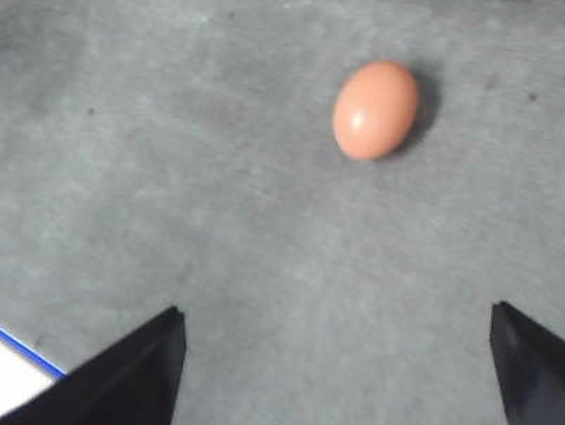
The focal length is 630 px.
Please report the distance between the fingertips and the egg. I need it in m. Answer: About 0.229 m from the egg.
